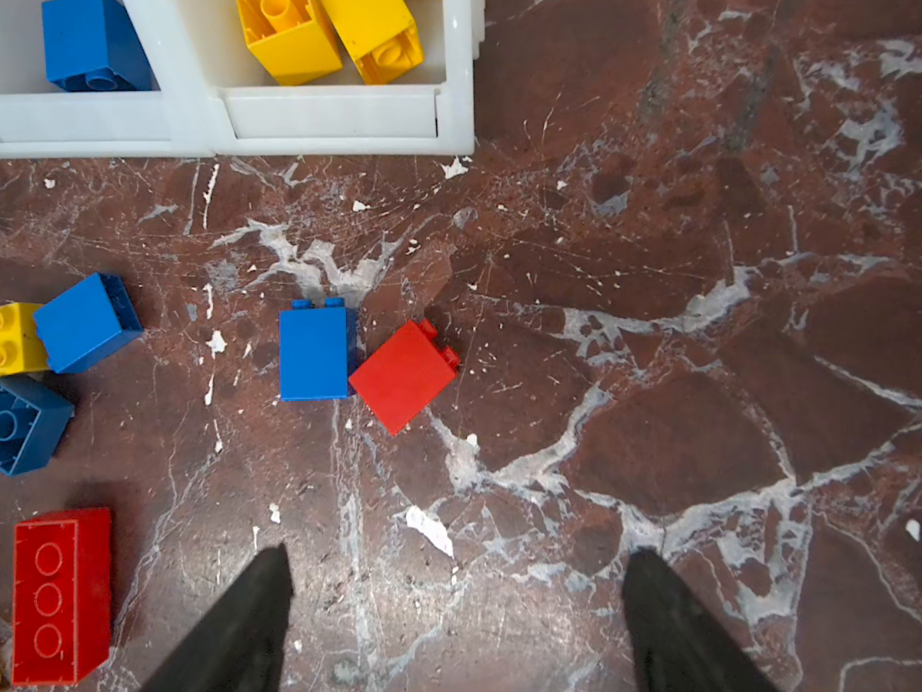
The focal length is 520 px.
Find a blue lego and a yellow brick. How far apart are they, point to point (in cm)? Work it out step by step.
Blue lego: at (87, 321), depth ≈ 25.1 cm
Yellow brick: at (374, 23), depth ≈ 23.0 cm
Gap across the image ≈ 18.9 cm
Depth gap = 25.1 - 23.0 = 2.1 cm
Straight-line distance = sqrt(gap across the image^2 + depth gap^2) = sqrt(18.9^2 + 2.1^2) = 19.0 cm
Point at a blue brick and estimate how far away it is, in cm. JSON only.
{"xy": [15, 430], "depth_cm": 24.4}
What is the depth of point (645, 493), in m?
0.229
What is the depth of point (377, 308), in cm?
25.2
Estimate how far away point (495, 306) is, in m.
0.245
